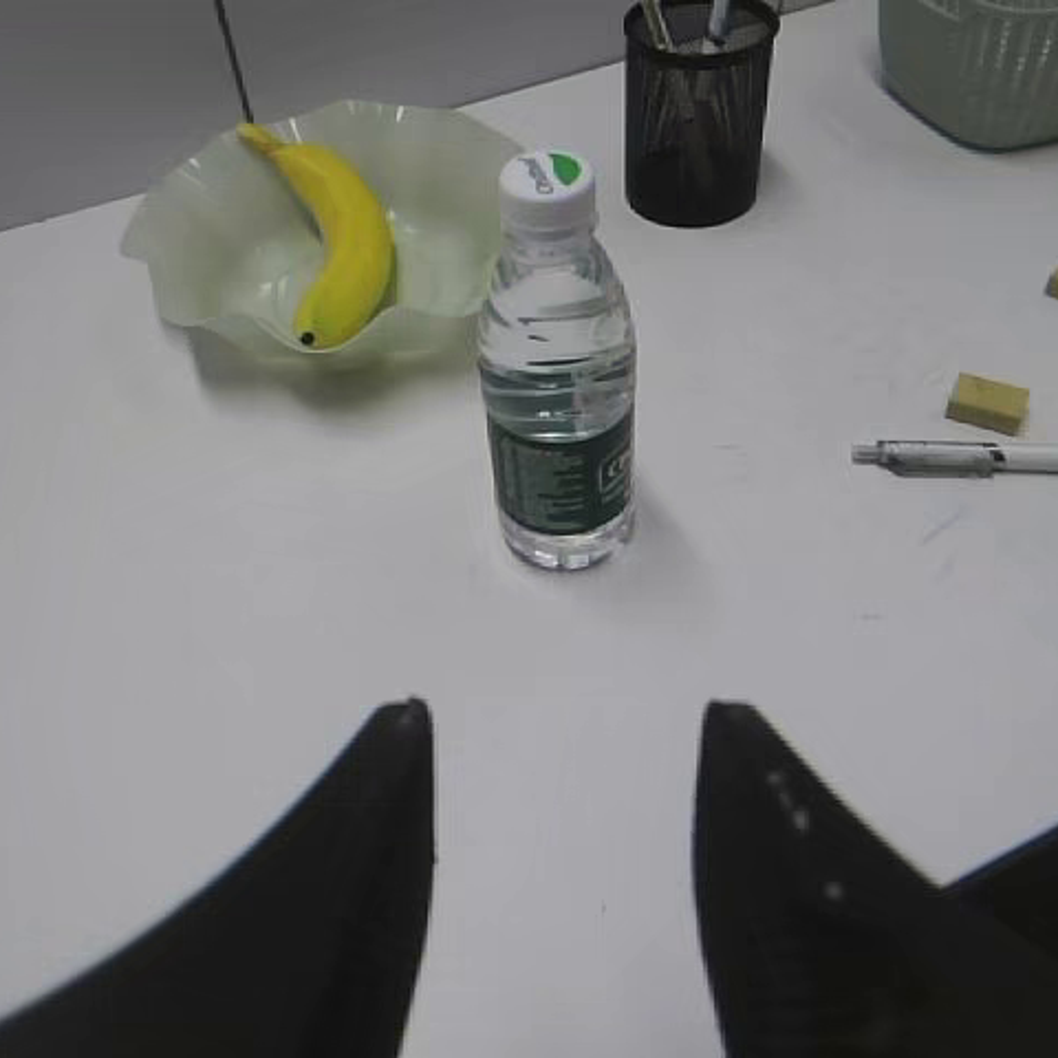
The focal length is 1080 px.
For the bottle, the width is 5.5 centimeters.
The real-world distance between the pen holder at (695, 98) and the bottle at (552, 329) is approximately 25.8 centimeters.
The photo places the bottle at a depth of 36.9 centimeters.
